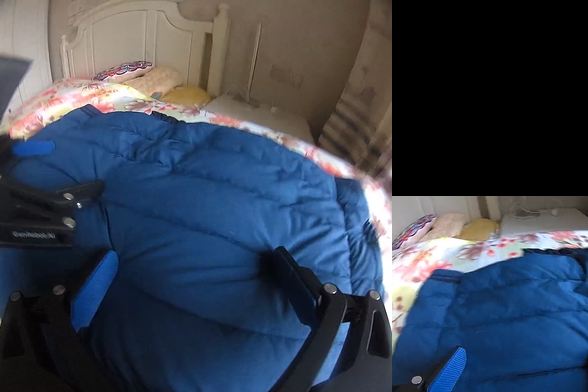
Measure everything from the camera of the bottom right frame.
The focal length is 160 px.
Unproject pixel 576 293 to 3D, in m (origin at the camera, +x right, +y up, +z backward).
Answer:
(0.078, 0.001, -0.126)

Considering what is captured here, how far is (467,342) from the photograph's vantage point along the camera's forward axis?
0.417 feet

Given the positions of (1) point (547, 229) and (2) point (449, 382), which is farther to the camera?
(1) point (547, 229)

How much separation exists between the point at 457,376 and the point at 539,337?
6.8cm

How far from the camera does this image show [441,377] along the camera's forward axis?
3.15 inches

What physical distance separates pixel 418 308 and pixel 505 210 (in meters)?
0.968

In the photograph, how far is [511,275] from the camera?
0.169 metres

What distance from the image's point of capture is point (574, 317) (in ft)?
0.357

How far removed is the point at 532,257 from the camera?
18.0 cm

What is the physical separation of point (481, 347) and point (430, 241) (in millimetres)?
368

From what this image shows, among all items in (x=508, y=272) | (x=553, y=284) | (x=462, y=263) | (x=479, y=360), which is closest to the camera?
(x=479, y=360)

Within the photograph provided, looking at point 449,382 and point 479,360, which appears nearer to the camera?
point 449,382

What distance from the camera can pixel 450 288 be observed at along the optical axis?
0.198 metres

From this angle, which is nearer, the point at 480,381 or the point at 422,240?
the point at 480,381

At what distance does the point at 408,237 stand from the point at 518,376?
860 mm

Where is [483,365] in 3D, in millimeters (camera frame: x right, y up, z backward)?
(-7, -53, -108)

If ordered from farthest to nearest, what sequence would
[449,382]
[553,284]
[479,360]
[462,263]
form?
[462,263], [553,284], [479,360], [449,382]

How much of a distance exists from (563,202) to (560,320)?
3.470 ft

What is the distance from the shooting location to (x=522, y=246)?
311 mm

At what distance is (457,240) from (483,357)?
36.5 cm

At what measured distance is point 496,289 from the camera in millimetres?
160

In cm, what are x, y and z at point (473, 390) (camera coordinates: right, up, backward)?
(-1.6, -6.8, -9.7)

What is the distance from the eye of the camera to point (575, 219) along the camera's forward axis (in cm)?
70.1
